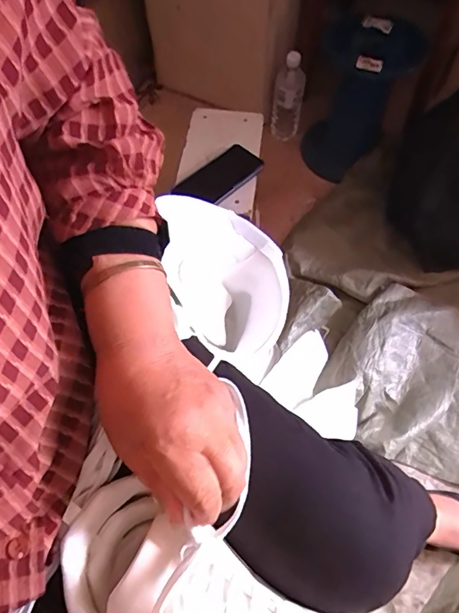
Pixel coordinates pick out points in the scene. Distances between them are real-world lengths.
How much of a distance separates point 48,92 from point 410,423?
2.414 ft

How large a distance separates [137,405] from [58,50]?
219mm

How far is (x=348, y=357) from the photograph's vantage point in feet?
2.70

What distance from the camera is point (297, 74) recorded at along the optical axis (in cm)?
95.7

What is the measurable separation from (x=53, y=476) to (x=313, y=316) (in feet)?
2.15

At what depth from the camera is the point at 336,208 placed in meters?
1.00

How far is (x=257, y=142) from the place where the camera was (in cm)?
83.2

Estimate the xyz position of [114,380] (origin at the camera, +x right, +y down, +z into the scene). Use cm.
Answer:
(-7.5, 4.8, 29.1)

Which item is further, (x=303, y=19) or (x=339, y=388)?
(x=303, y=19)

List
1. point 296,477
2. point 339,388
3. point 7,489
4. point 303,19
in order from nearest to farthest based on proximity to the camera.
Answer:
1. point 7,489
2. point 296,477
3. point 339,388
4. point 303,19

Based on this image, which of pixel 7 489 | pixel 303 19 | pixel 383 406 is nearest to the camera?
pixel 7 489

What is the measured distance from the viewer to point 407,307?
895 mm

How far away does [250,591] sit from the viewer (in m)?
0.29

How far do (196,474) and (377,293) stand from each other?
734 millimetres

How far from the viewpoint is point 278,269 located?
1.857 ft

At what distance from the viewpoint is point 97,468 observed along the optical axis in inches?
12.89

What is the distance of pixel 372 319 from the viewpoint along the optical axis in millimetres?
882

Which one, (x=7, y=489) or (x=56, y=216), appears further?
(x=56, y=216)

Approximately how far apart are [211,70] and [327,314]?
0.62 metres

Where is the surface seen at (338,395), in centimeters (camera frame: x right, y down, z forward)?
(17.4, 14.2, 71.2)

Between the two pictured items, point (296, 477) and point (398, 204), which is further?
point (398, 204)

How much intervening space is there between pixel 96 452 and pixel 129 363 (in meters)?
0.08

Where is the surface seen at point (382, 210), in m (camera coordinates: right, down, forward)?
(0.322, -0.202, 0.946)
